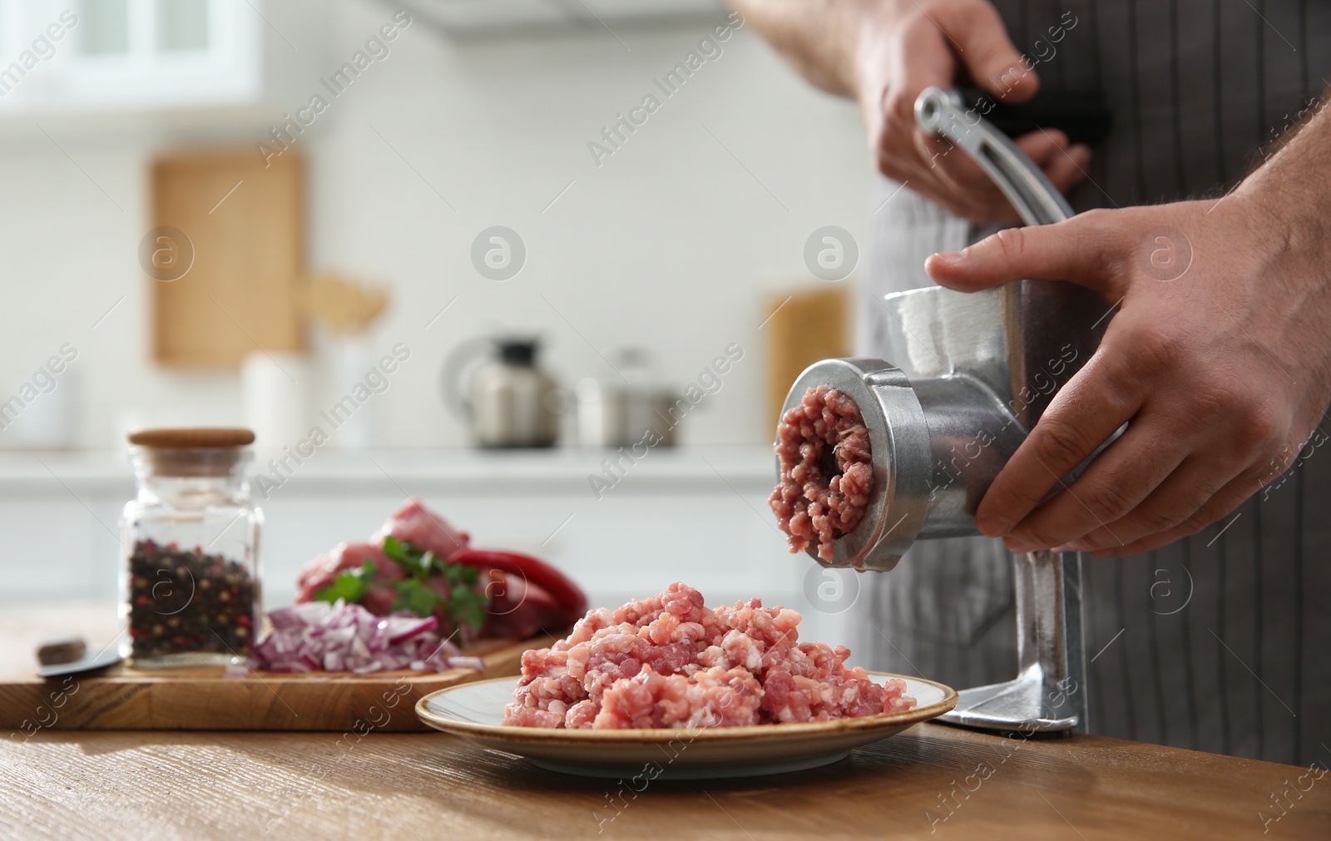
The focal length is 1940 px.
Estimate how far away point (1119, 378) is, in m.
0.748
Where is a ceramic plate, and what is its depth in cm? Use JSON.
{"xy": [672, 744], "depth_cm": 69.6}
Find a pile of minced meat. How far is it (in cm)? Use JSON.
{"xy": [692, 671], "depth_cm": 74.5}
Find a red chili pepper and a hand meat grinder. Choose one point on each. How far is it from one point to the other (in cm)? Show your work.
Red chili pepper: pixel (530, 575), depth ≈ 104.3 cm
Hand meat grinder: pixel (973, 428), depth ≈ 78.5 cm
Gap across the image ≈ 21.3 cm
Depth gap = 104.3 - 78.5 = 25.8 cm
Distance = √(gap across the image² + depth gap²) = √(21.3² + 25.8²) = 33.5 cm
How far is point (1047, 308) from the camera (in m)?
0.789
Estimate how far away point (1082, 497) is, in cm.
77.1
